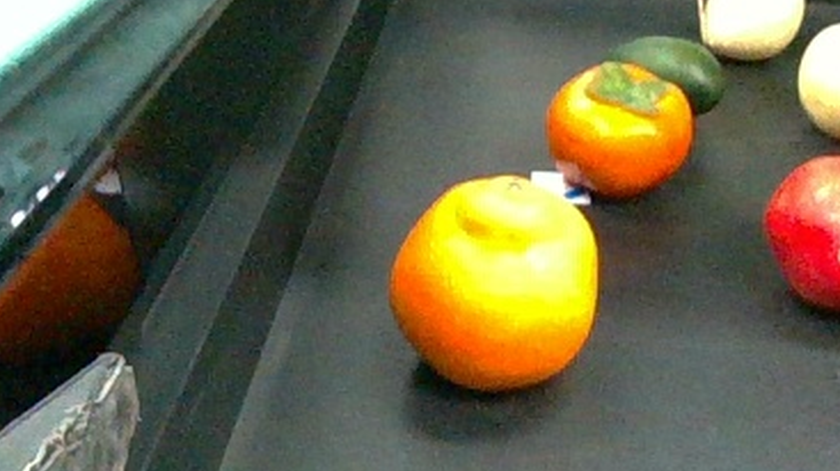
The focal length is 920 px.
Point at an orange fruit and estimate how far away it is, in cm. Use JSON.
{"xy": [490, 282], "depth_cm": 38.8}
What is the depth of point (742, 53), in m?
0.75
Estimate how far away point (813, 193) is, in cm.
46.6
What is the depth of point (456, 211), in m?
0.41
